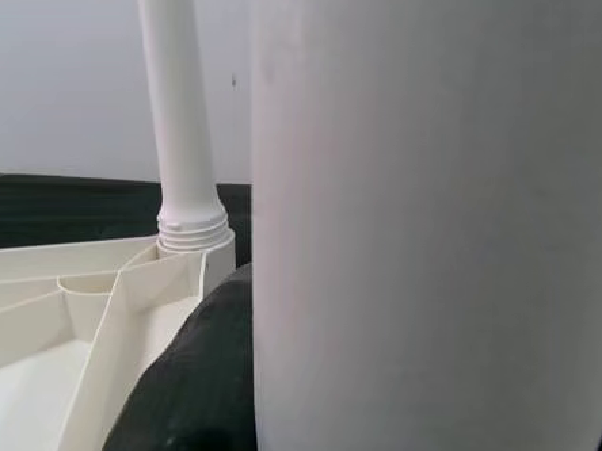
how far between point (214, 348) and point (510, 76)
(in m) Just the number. 0.043
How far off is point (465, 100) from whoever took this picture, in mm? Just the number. 43
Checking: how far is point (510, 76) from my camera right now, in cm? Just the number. 4.2
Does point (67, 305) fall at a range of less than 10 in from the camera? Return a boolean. false
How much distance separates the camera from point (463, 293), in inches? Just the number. 1.9
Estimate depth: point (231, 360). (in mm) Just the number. 62
